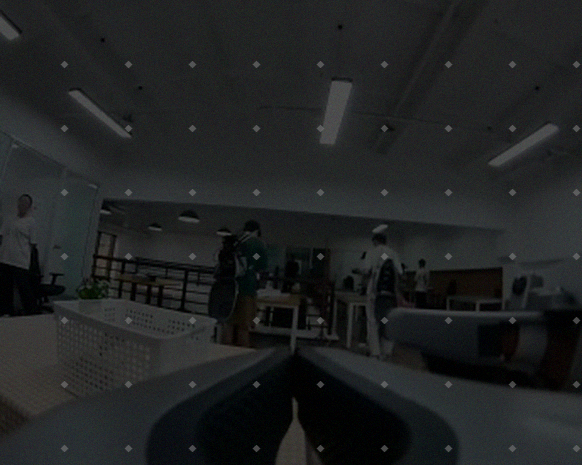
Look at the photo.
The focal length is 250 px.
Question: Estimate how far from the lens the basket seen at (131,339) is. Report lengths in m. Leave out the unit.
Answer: 0.42

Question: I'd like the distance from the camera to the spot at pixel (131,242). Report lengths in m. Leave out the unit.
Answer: 5.56

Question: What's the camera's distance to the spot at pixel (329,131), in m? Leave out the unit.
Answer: 2.90

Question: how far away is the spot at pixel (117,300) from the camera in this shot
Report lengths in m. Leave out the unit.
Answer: 0.68

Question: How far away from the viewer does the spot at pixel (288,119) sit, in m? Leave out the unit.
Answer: 4.07

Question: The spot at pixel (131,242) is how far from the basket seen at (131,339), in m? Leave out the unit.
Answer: 6.25

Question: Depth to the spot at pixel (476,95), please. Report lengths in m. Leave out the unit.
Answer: 2.69

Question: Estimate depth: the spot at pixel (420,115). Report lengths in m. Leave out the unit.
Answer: 3.35

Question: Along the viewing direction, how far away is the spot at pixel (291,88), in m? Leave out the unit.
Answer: 3.45

